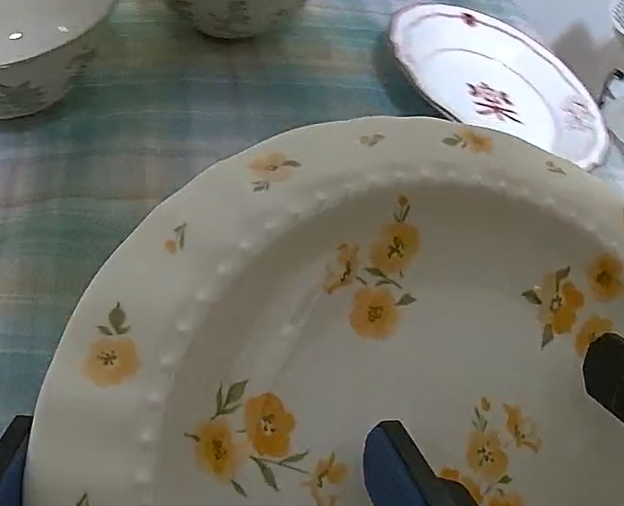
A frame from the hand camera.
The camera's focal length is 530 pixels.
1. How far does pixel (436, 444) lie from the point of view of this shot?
It's 137 millimeters away.
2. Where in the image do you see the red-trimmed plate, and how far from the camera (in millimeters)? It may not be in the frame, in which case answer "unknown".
(488, 81), 384 millimeters
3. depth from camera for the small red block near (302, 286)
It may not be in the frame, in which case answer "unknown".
unknown
